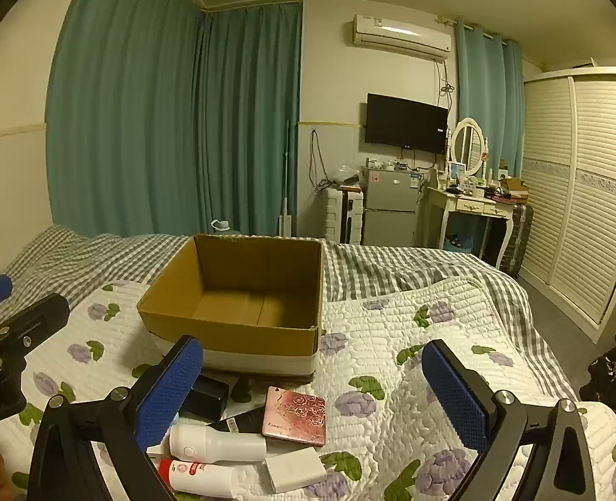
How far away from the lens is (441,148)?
194.3 cm

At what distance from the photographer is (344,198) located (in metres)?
1.802

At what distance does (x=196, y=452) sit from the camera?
17.4 cm

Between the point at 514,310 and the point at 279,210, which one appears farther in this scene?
the point at 279,210

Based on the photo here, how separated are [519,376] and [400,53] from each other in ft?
8.110

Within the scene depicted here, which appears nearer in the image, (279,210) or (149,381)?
(149,381)

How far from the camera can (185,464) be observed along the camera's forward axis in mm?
167

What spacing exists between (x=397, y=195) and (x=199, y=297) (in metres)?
1.689

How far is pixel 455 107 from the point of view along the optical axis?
72.94 inches

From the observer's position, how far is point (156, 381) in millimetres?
66

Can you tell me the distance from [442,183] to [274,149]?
1.419 metres

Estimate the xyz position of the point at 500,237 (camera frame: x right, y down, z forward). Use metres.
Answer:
(1.692, -0.132, 1.871)

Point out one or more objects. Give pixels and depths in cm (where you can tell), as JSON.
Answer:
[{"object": "white card box", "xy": [296, 471], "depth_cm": 18.1}, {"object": "black box", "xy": [209, 396], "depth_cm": 25.1}, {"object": "white floral quilt", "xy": [399, 381], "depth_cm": 28.8}, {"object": "pink case", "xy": [296, 416], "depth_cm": 24.1}, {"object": "wardrobe", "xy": [587, 189]}, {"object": "red-capped white bottle", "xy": [199, 475], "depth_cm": 15.7}]

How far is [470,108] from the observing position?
178.8cm

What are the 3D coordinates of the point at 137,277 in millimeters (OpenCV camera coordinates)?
(-349, 50, 455)

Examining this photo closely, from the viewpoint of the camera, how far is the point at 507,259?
186.3 centimetres

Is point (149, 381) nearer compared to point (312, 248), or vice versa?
point (149, 381)

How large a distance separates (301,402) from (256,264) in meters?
0.236
